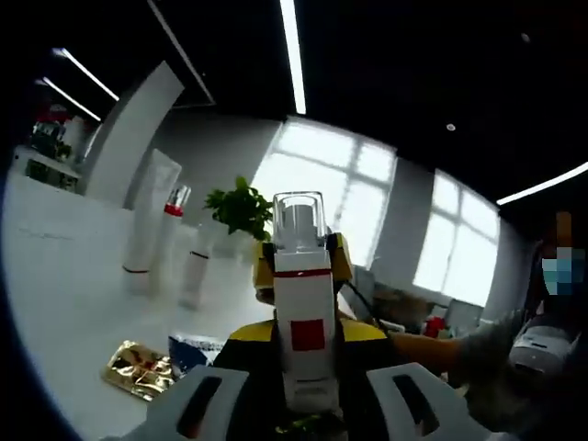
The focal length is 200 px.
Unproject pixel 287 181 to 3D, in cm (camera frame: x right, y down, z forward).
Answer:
(-20.0, -63.3, 241.0)

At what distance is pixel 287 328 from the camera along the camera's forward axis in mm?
90

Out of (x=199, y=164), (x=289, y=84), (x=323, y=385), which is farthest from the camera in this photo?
(x=199, y=164)

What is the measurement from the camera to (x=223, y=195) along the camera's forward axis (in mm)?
852

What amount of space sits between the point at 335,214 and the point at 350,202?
24.9cm

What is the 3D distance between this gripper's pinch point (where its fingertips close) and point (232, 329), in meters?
0.158

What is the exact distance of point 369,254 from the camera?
2277 millimetres

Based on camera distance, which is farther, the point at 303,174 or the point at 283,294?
the point at 303,174

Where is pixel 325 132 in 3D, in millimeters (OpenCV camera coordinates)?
(326, -1407, 2513)

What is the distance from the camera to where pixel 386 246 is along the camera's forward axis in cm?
221.4

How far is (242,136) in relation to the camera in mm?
2466

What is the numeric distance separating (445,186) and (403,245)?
47.65 inches

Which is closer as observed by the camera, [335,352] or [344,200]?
[335,352]

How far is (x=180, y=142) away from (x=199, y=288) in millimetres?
3218

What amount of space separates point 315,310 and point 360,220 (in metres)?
2.366

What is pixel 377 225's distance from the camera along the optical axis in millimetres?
2328

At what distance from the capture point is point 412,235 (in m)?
2.216

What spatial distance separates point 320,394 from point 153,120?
122.68 inches

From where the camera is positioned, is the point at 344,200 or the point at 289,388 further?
the point at 344,200

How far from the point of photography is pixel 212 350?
158 mm

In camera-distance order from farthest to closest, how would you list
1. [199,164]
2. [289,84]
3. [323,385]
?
1. [199,164]
2. [289,84]
3. [323,385]

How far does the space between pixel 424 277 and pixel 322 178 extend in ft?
6.056

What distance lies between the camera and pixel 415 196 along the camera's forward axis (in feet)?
7.537

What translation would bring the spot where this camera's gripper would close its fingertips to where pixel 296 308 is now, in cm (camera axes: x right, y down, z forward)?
(-0.1, -1.2, -3.2)

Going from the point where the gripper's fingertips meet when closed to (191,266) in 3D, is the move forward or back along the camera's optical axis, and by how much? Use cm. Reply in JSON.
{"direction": "forward", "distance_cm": 10.4}

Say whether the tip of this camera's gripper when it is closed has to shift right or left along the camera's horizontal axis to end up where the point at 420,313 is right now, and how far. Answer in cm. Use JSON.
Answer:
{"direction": "right", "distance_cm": 137.9}

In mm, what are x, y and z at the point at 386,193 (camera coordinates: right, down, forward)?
(1107, -503, 2381)
